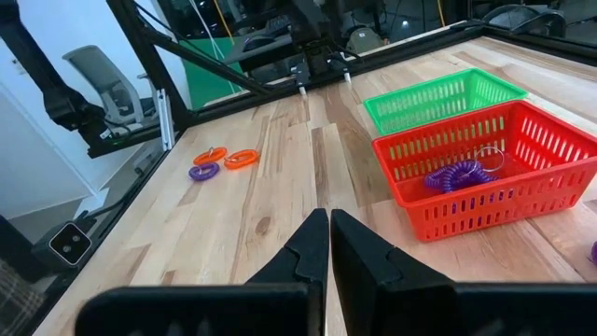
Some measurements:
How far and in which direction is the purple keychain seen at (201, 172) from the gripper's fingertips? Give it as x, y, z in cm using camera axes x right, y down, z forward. -18.0, -1.4, 40.9
